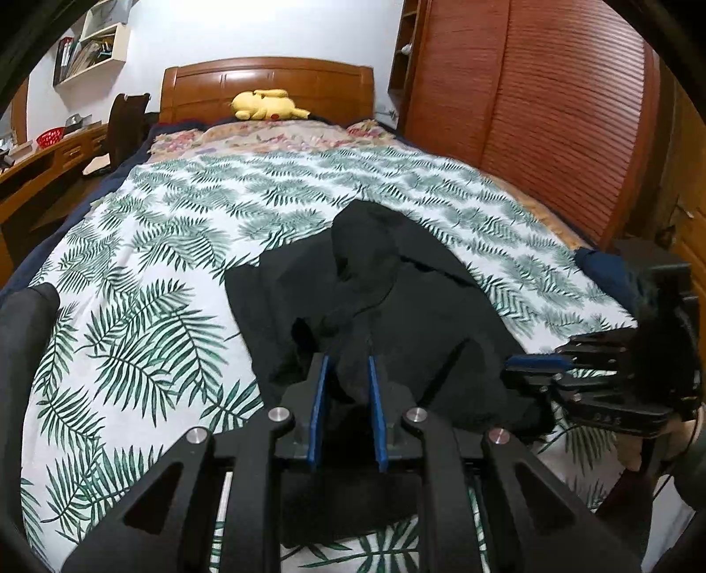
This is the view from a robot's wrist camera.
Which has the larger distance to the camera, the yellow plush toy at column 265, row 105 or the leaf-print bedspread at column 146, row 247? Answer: The yellow plush toy.
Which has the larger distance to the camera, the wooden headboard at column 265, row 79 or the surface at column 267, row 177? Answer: The wooden headboard at column 265, row 79.
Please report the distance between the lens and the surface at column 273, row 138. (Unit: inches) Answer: 45.4 in.
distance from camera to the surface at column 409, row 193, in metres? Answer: 0.642 m.
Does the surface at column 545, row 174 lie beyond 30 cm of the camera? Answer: Yes.
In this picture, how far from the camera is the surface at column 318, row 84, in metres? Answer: 1.411 m.
